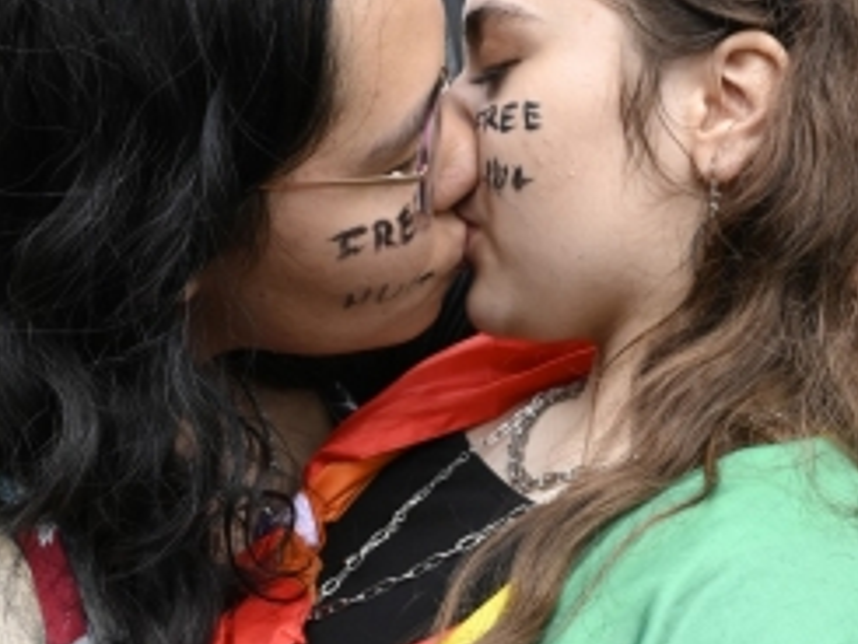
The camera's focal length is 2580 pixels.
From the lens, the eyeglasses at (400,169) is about 4.6 ft away.
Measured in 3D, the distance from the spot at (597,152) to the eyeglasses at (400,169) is 0.4 ft.
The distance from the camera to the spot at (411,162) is 4.6 ft.
